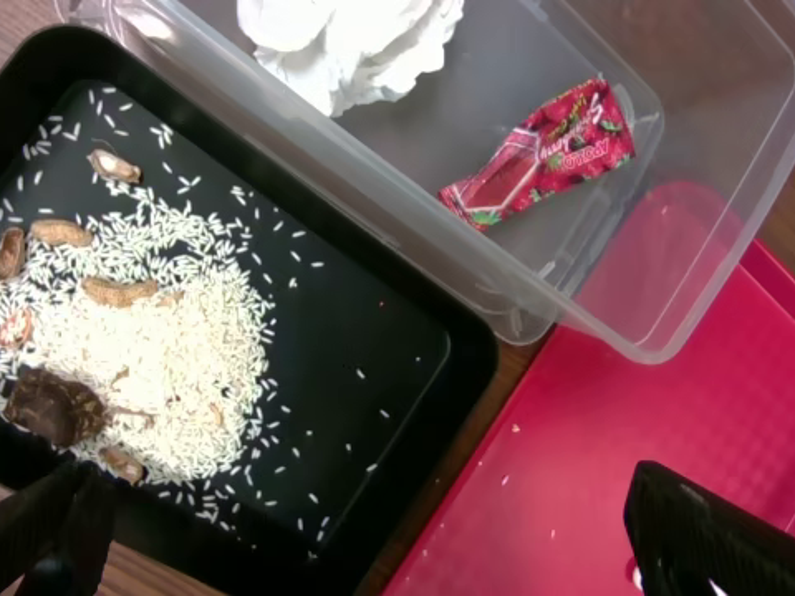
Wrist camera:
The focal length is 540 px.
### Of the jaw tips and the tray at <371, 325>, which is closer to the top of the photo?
the tray at <371, 325>

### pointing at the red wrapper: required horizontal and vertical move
right by 12.0 cm; up by 1.6 cm

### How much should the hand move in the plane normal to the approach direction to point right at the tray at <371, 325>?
right by 0.1 cm; down by 7.8 cm

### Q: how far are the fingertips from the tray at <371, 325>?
21.8 cm

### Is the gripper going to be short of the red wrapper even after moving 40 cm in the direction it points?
nope

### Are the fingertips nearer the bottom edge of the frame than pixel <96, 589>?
nope

